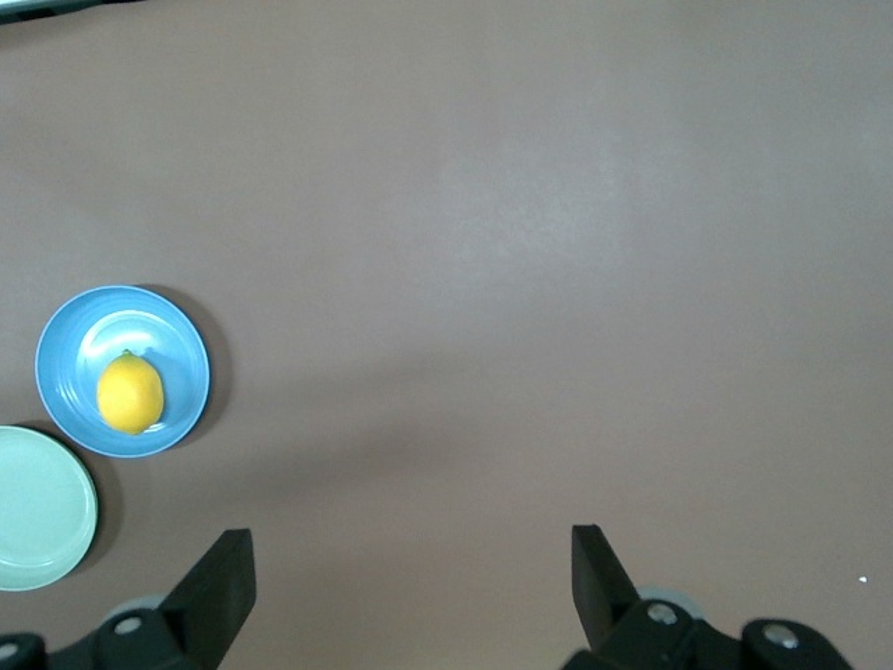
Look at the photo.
In photo terms, if a rope tied to the lemon is pulled leftwards, does the lemon move away from the centre or toward the centre?
Away from the centre.
Drag the lemon horizontally toward the nearest side edge of the frame. Which of its sides is at the back, left or right?
Right.
Would the blue plate seen at [109, 320] fit inside a box that only just holds the lemon?
No.
Would the lemon fit inside a box that only just holds the blue plate seen at [109, 320]?
Yes.
To look directly at the blue plate seen at [109, 320], should a person facing the camera head-on turn right or left?
Right.
